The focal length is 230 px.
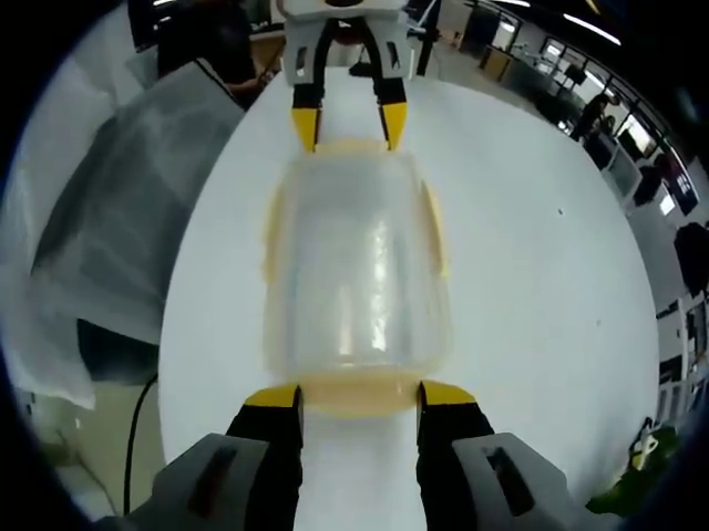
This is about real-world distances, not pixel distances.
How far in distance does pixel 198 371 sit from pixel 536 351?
0.361 metres

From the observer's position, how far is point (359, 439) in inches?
6.45

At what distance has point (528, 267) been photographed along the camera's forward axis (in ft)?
0.803

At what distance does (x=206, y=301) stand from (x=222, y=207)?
0.118m

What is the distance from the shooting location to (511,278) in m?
0.235

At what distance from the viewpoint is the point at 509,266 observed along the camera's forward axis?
242mm

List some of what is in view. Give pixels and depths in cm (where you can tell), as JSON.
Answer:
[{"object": "chair", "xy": [105, 211]}, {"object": "container", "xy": [356, 266], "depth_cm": 20.6}]

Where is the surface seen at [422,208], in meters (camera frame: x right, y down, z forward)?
(0.073, -0.072, 0.252)

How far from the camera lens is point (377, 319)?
0.599ft

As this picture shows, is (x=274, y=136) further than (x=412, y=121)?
No

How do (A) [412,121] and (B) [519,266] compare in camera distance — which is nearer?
(B) [519,266]

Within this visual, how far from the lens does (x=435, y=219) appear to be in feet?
0.823

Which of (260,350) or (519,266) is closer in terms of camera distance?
(260,350)

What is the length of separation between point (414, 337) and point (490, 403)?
4.56 inches

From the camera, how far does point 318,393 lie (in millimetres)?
108

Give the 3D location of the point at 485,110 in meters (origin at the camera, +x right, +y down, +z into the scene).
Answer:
(0.330, -0.419, 0.430)

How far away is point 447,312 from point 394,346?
2.82 inches

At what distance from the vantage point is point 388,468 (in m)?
0.153
